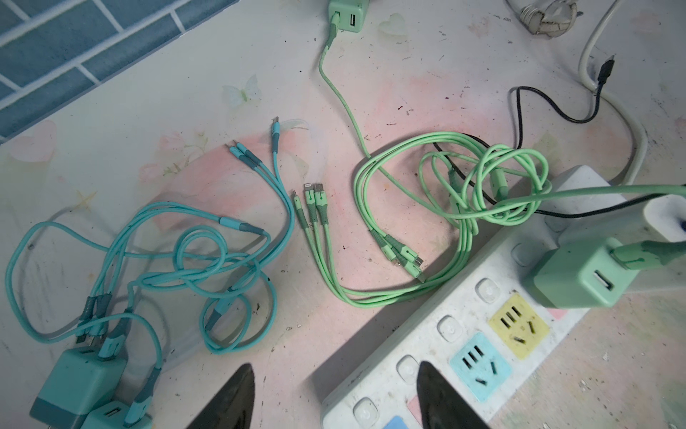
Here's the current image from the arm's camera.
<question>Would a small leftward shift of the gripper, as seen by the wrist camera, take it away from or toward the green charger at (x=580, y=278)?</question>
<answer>away from</answer>
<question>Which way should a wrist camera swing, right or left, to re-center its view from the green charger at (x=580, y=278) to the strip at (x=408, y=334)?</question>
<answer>left</answer>
